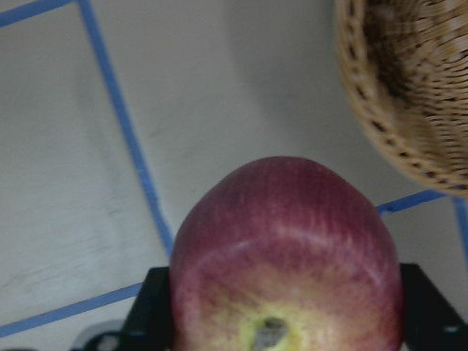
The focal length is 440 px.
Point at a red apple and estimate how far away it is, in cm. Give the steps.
Position in the image: (283, 264)
Endpoints: (172, 253), (396, 253)
Size in pixels = 396 - 172 = 224 px
Physical size ≈ 6.7 cm
Distance = focal length · physical size / size in pixels = 440 · 6.7 / 224 = 13.2 cm
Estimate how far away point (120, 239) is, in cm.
35.9
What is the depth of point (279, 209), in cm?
12.5
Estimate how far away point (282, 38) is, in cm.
33.5
